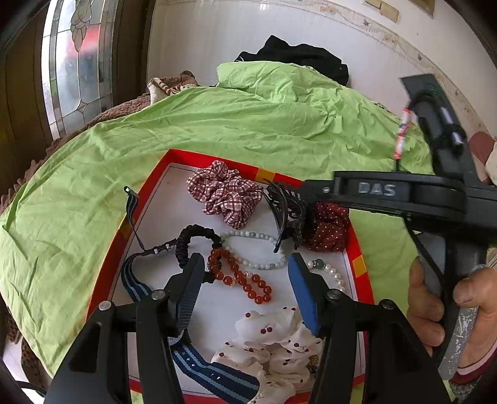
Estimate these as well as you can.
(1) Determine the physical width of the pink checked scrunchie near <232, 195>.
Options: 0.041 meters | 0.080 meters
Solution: 0.080 meters
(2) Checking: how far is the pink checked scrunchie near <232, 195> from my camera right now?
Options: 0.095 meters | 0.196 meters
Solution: 0.196 meters
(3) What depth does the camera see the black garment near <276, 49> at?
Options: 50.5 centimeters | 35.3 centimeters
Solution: 50.5 centimeters
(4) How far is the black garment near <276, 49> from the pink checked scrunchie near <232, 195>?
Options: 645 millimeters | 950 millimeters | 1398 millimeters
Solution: 645 millimeters
